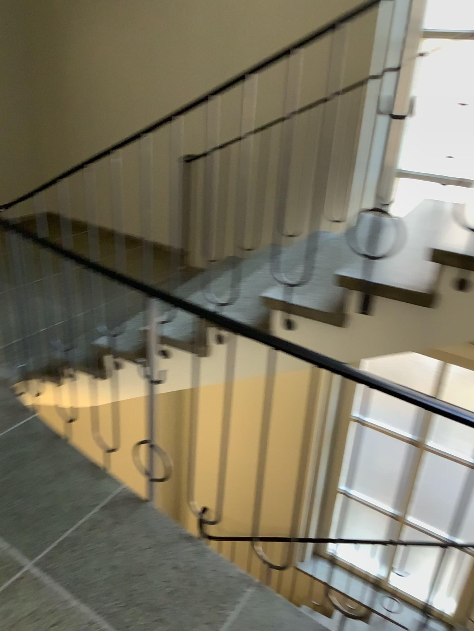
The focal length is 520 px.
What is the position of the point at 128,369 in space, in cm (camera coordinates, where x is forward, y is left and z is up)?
(268, 55, -31)

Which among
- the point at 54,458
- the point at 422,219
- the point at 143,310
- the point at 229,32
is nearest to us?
the point at 54,458

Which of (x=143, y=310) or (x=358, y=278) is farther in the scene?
(x=143, y=310)

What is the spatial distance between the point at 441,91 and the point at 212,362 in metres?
2.42

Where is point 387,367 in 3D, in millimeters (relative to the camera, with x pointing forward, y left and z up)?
(2078, -600, -233)

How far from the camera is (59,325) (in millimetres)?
3340

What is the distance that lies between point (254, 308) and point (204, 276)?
3.63 feet

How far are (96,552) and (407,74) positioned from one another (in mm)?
3145

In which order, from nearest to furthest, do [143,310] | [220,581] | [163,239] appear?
[220,581] → [143,310] → [163,239]

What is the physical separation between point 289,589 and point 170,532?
471 mm

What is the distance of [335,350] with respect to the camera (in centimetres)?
211

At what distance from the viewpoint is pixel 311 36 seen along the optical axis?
356 centimetres

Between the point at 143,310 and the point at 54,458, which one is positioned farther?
the point at 143,310

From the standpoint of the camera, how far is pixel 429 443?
429cm

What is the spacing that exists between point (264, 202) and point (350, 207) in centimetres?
72

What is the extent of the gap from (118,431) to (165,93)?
304cm

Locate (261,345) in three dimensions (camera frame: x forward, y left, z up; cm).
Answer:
(228, -11, -16)

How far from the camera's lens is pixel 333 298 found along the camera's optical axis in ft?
6.91

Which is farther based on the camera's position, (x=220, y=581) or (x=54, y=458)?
(x=54, y=458)

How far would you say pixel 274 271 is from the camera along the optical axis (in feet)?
9.16

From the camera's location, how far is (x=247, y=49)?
3.83 metres

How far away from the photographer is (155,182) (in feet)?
15.4

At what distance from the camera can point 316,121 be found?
3715 millimetres
